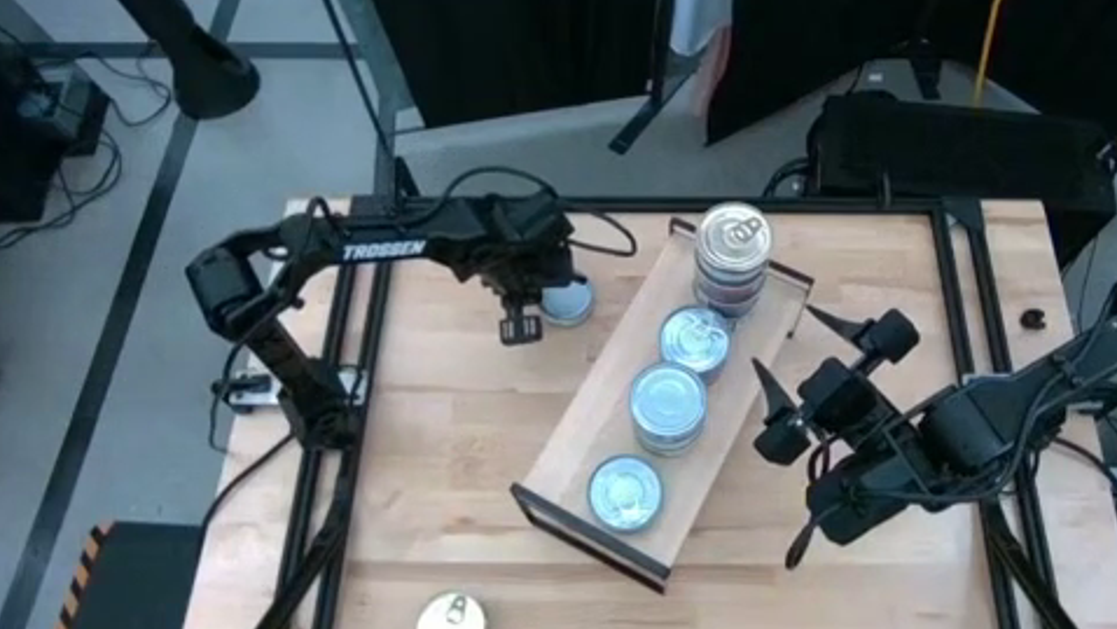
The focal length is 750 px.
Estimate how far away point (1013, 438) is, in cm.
59.1
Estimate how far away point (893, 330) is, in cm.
68.1
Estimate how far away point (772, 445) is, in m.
0.705
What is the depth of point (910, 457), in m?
0.616
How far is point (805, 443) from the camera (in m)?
0.728
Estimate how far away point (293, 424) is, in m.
0.951
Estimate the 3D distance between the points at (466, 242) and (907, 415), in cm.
48.9
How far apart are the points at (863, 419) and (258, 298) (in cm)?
56.6
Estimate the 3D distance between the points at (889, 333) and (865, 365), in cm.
4.4
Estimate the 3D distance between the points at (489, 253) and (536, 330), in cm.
16.7
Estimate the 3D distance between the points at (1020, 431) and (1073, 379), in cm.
6.7
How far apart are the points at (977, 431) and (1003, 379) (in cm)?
5.3
